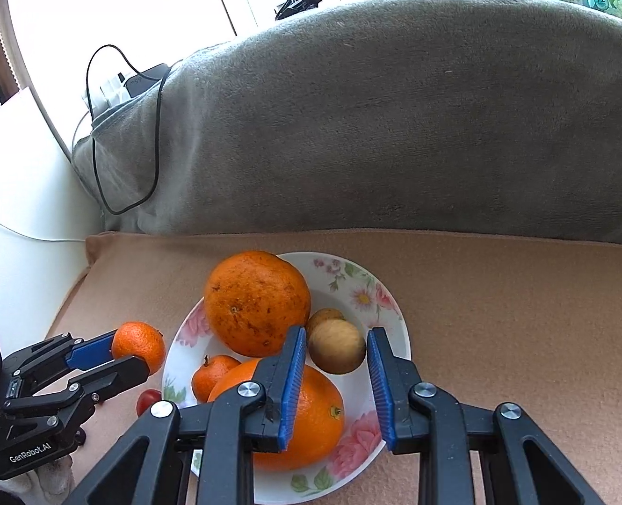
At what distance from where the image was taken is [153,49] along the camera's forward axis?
576 mm

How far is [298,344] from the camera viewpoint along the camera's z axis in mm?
106

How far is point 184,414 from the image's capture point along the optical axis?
7.0 centimetres

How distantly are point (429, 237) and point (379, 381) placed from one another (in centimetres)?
15.5

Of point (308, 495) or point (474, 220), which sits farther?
point (474, 220)

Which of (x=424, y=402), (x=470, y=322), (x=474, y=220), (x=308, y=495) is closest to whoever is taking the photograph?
(x=424, y=402)

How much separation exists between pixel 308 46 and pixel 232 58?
5.8cm

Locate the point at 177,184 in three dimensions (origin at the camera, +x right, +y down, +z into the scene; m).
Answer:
(-0.135, -0.068, 0.263)

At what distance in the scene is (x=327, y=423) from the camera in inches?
4.56

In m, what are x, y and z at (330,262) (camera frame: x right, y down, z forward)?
(0.014, 0.007, 0.211)

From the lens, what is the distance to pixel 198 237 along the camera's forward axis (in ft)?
1.114

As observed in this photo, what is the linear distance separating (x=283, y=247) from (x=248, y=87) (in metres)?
0.145

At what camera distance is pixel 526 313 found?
0.488 ft

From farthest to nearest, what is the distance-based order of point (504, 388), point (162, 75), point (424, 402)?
point (162, 75), point (504, 388), point (424, 402)

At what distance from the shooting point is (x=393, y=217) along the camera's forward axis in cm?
21.7

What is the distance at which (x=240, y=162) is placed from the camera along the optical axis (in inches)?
8.24

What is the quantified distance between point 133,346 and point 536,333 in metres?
0.251

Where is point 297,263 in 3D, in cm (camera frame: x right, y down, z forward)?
(-1.0, 0.9, 22.3)

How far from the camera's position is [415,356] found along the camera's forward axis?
16.5 cm

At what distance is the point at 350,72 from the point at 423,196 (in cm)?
10.0

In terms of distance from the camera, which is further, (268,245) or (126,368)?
(268,245)

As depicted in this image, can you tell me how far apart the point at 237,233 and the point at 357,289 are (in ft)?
0.514

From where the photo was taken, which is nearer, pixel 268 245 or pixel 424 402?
pixel 424 402
